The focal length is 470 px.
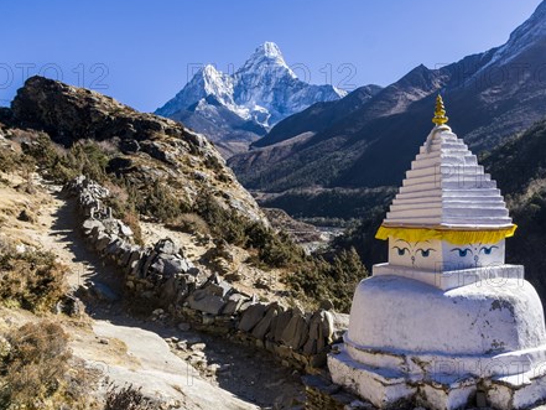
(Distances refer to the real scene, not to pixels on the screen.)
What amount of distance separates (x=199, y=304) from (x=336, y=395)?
14.2ft

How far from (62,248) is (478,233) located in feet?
35.5

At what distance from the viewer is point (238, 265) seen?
14047 mm

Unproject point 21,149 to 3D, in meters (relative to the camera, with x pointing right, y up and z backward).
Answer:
(-13.50, 3.00, -26.42)

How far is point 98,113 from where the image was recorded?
123 ft

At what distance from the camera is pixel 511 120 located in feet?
246

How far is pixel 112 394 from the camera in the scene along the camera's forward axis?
5.92 metres

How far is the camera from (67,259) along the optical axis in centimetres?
1233

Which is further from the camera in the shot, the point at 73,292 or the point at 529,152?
the point at 529,152

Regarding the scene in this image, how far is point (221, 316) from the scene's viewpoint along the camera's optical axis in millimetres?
9586

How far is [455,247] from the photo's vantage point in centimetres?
637

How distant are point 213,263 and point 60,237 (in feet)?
14.4

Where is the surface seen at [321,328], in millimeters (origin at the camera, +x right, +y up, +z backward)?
(831, -2119, -7948)

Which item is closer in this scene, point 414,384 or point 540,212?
point 414,384

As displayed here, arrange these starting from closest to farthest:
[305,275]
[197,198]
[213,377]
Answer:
1. [213,377]
2. [305,275]
3. [197,198]

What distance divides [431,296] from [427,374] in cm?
97

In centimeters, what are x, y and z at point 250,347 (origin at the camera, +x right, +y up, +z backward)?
(-42, -276, -911)

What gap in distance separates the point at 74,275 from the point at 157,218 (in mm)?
6517

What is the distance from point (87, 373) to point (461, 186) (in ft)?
19.0

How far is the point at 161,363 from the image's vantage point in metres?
8.05

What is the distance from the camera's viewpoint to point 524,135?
163ft

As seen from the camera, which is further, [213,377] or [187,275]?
[187,275]

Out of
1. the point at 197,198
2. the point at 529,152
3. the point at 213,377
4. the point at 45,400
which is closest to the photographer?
the point at 45,400
